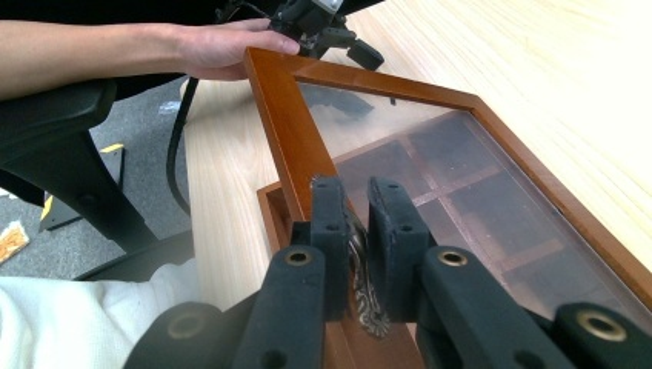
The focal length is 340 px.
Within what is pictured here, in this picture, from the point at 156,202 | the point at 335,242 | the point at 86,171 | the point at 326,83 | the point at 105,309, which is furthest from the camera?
the point at 156,202

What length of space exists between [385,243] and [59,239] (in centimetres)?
156.6

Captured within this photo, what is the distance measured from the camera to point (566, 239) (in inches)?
8.33

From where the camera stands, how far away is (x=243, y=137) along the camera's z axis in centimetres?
39.1

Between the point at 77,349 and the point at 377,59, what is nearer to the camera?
the point at 77,349

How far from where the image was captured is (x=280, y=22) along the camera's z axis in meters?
0.313

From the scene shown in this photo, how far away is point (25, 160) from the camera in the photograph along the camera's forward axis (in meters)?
0.362

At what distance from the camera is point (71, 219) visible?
128.4cm

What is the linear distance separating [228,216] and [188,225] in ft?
3.069

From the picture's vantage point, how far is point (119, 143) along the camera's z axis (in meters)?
1.510

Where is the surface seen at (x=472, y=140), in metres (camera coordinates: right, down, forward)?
(0.118, -0.035, 0.266)

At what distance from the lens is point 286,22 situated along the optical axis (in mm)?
310

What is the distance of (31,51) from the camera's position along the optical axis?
0.320 metres

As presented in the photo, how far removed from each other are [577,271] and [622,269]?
0.074ft

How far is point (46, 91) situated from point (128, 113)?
1.480 metres

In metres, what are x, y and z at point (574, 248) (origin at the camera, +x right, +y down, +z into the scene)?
(0.156, 0.040, 0.207)

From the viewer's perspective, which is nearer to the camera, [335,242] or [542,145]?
[335,242]
